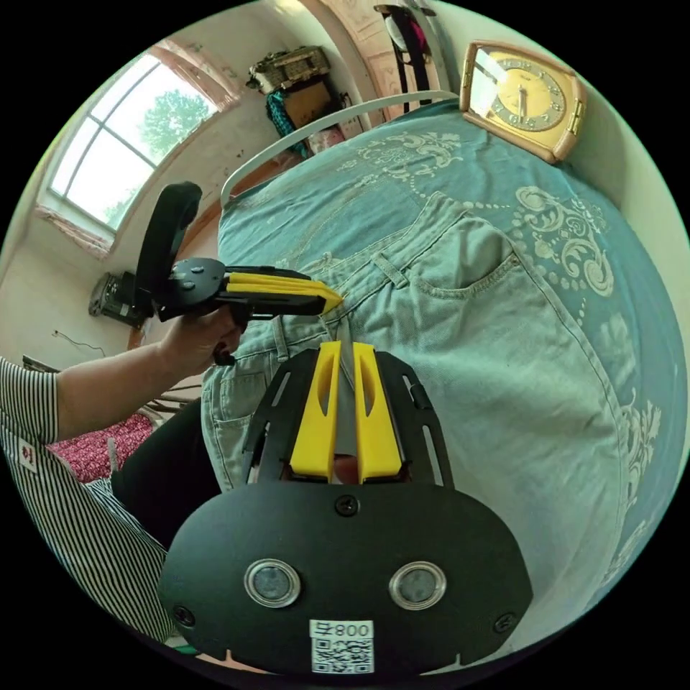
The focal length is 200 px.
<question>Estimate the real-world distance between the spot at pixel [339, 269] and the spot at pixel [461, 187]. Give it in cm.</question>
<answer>30.2 cm</answer>
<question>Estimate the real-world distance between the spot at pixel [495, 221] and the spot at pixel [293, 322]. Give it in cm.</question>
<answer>37.4 cm</answer>
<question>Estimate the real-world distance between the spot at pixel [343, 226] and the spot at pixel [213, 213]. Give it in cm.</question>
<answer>301.3 cm</answer>
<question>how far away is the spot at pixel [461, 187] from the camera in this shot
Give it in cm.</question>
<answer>27.3 cm</answer>
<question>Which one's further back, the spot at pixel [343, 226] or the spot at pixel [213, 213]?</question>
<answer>the spot at pixel [213, 213]</answer>
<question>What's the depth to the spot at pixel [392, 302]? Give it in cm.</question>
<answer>25.1 cm</answer>
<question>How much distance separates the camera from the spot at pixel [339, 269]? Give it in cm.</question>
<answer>30.6 cm</answer>
